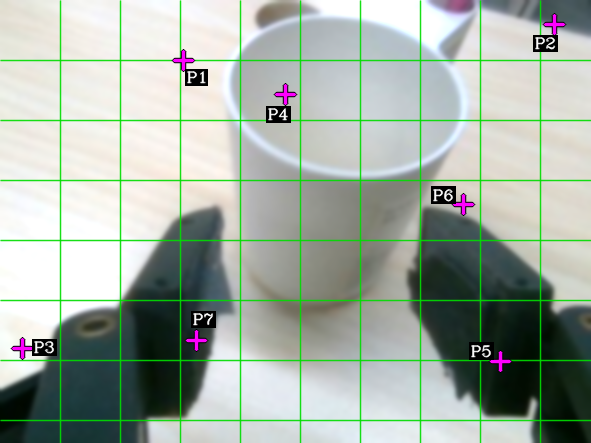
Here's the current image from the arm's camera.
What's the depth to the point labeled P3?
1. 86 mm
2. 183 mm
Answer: 2
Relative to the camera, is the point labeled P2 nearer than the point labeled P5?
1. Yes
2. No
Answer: 2
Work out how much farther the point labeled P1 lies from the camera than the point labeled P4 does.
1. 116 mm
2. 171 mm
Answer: 1
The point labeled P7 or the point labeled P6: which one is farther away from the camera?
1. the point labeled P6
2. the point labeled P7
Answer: 1
